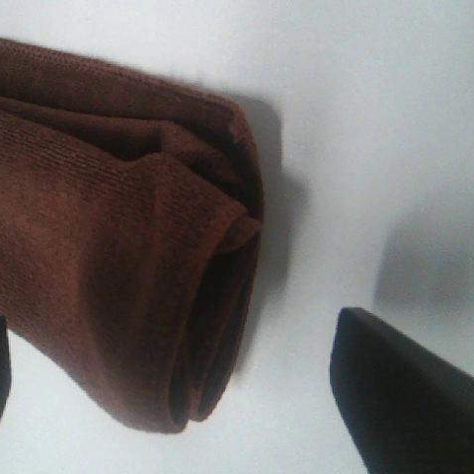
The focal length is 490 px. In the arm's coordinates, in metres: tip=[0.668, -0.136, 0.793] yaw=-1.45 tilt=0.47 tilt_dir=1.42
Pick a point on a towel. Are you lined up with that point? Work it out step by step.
Towel: pixel (49, 218)
Going straight down, the gripper lands at: (208, 305)
Gap right in the image ≈ -0.051 m
Gap up in the image ≈ 0.022 m
Image right, in the arm's axes = (cos(yaw), sin(yaw)) = (cos(-1.45), sin(-1.45)) = (0.121, -0.993)
Image up, in the arm's axes = (-sin(yaw), cos(yaw)) = (0.993, 0.121)
Move = gap right × image right + gap up × image up = -0.051 × (0.121, -0.993) + 0.022 × (0.993, 0.121) = (0.016, 0.053) m
Target = tip + move = (0.668, -0.136) + (0.016, 0.053) = (0.684, -0.083) m
Distance to move = √(0.016² + 0.053²) = 0.055 m
Lined up (within 0.02 m)? 0.055 ≥ 0.02, so no
